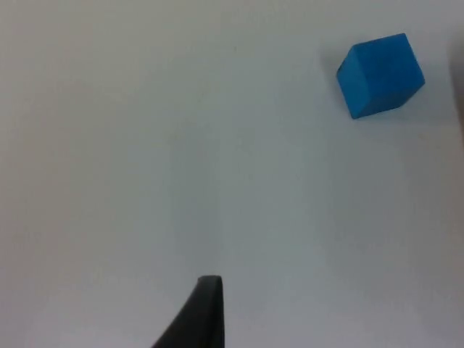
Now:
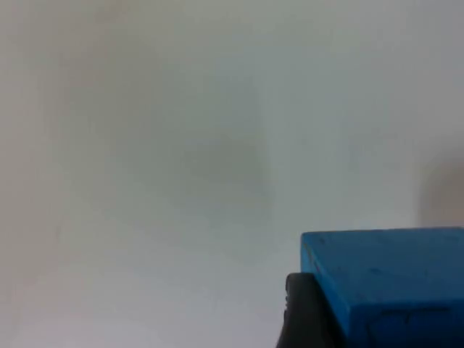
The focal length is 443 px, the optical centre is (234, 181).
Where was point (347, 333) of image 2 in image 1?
moved
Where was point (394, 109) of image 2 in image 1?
[434, 9]
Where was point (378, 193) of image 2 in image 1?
[427, 52]
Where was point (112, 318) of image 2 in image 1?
[269, 108]
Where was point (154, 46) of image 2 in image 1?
out of view
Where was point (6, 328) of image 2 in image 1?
[207, 108]
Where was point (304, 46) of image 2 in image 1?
out of view
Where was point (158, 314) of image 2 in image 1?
[296, 108]
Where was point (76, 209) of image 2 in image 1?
[252, 46]
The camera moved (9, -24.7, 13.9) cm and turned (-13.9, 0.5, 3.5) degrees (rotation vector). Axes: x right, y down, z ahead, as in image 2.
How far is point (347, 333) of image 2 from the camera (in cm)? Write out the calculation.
Match in image 1: it moved, so can't triangulate
Estimated depth ≈ 8.9 cm
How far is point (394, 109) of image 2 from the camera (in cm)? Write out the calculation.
Match in image 1: (434, 9)
Lens distortion: small
Without the rotation = (434, 9) rotated by (13.9, -0.5, -3.5) degrees = (442, -144)
Disparity in y = -144 − 109 = -253 px
Pixels from centre = -144 − 181 = -325 px
Depth = (focal length × move down − pixels from centre × move ahead) ÷ disparity = (443 × (-24.7) − (-325) × 13.9) ÷ (-253) = (-10942.1 − (-4517.5)) ÷ (-253) = -6424.6 ÷ (-253) = 25.4 cm
